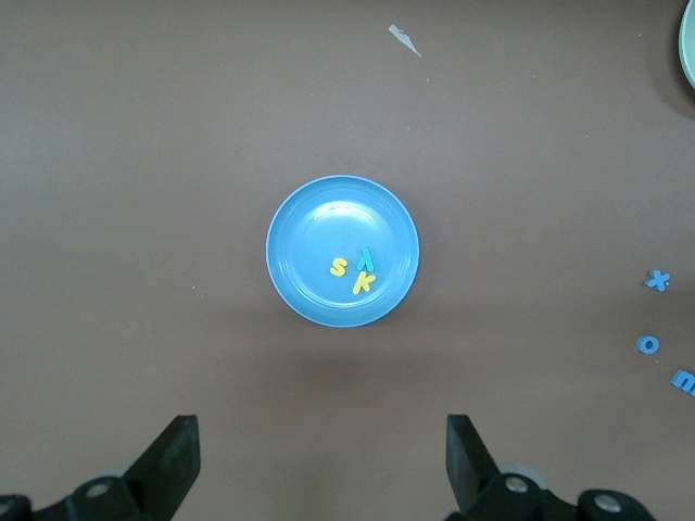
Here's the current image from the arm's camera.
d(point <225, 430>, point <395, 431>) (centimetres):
24
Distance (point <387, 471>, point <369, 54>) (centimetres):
57
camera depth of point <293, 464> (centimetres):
60
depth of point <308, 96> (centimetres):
54
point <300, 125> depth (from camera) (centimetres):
55
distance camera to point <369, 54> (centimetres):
54
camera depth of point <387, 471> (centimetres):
60
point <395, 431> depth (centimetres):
59
